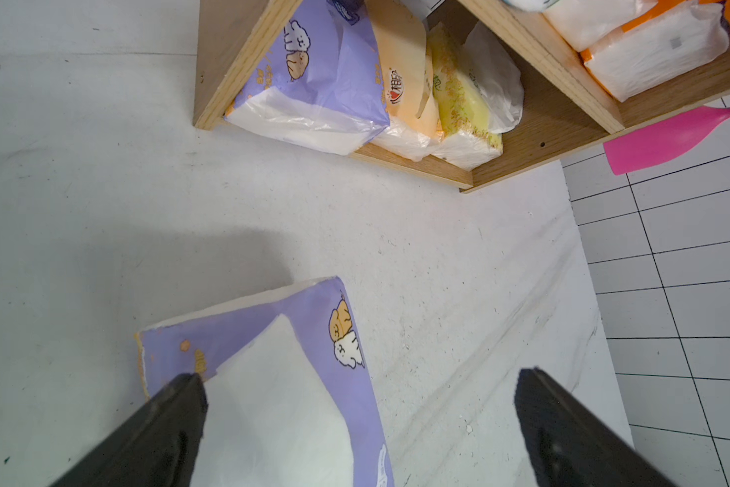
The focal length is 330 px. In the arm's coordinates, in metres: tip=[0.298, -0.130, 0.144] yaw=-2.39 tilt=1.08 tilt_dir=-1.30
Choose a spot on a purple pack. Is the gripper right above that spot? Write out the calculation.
Purple pack: pixel (273, 351)
Where the gripper would land: (258, 375)
Error right in the image ≈ 0.005 m
Error up in the image ≈ 0.009 m
Image right, in the arm's axes = (cos(yaw), sin(yaw)) = (cos(-2.39), sin(-2.39)) = (-0.731, -0.683)
Image up, in the arm's axes = (-sin(yaw), cos(yaw)) = (0.683, -0.731)
Move = error right × image right + error up × image up = 0.005 × (-0.731, -0.683) + 0.009 × (0.683, -0.731) = (0.002, -0.010) m
New position = tip + move = (0.298, -0.130) + (0.002, -0.010) = (0.300, -0.140) m
Distance to move = √(0.002² + (-0.010)²) = 0.010 m
Lined up (within 0.02 m)? 0.010 < 0.02, so yes
